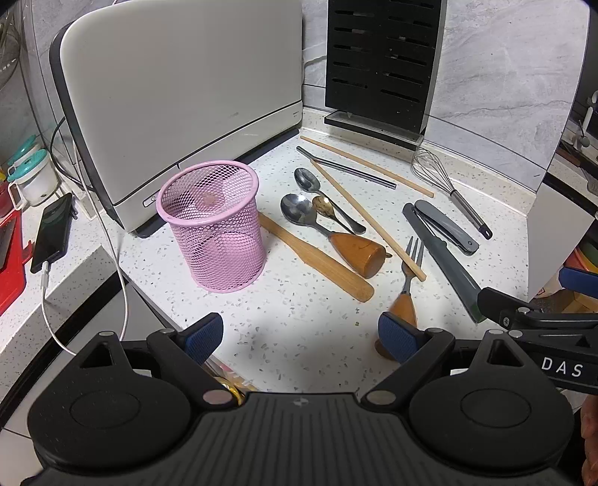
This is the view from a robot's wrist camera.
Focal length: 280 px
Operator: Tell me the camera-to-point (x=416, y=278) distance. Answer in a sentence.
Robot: The depth of point (x=416, y=278) is 28 cm.
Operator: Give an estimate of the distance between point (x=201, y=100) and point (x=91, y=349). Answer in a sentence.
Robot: The distance from point (x=201, y=100) to point (x=91, y=349) is 32 cm.
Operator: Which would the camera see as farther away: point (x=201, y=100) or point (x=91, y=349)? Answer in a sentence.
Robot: Between point (x=91, y=349) and point (x=201, y=100), the one that lies farther from the camera is point (x=201, y=100).
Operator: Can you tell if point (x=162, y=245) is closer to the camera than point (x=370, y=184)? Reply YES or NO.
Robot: YES.
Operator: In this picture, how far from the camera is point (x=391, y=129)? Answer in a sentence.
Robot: Looking through the camera, point (x=391, y=129) is about 41 cm away.
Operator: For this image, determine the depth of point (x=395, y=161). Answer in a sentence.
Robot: Point (x=395, y=161) is at a depth of 44 cm.
